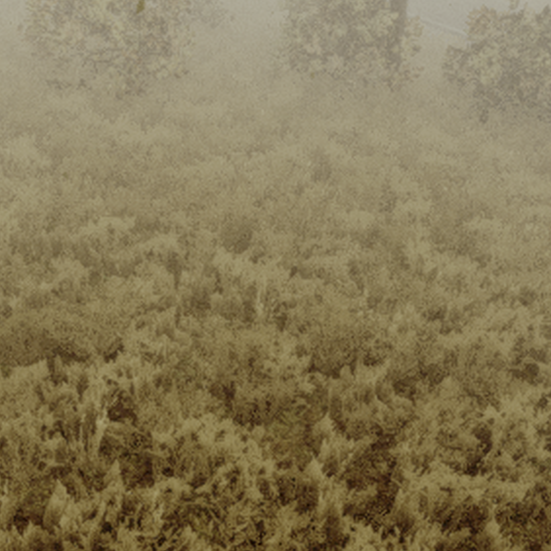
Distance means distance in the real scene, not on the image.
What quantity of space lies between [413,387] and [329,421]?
1.26m

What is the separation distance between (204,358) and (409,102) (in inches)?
367

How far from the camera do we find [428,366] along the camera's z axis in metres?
5.92

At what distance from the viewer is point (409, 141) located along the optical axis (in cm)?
1076

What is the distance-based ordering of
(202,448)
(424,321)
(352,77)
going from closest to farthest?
1. (202,448)
2. (424,321)
3. (352,77)

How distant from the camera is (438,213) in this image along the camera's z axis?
27.0ft

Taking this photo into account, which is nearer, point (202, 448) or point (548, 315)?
point (202, 448)

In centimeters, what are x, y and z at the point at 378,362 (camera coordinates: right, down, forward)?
(90, 79, 564)

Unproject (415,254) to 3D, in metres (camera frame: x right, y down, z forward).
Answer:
(1.45, -0.19, 6.76)

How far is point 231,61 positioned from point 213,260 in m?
7.72

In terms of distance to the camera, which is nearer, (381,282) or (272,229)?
(381,282)

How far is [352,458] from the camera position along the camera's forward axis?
4.67 meters

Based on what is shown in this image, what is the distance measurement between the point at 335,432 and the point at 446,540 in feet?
3.48

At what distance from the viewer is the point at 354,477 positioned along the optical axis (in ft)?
15.7

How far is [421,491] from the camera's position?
4.22 meters

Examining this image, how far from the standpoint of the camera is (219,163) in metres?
8.60

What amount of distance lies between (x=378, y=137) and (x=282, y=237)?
391 cm

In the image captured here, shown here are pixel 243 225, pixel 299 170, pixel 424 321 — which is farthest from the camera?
pixel 299 170

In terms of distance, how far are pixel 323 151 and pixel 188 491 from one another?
660cm

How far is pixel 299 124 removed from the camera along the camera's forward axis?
10.7 metres

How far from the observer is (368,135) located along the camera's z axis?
1011 centimetres

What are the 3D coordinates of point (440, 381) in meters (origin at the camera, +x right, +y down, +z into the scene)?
(1.52, 1.02, 5.95)

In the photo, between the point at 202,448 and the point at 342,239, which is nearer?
the point at 202,448
